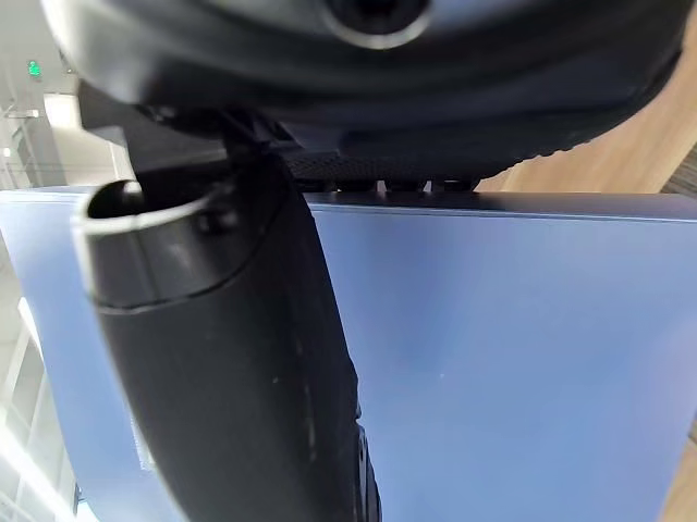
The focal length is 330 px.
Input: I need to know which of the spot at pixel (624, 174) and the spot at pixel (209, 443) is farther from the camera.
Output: The spot at pixel (624, 174).
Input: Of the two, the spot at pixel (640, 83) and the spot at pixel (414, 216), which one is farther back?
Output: It would be the spot at pixel (414, 216).
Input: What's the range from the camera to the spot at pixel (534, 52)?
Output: It's about 4.2 cm away.
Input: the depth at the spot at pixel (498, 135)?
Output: 6.2 cm or so.
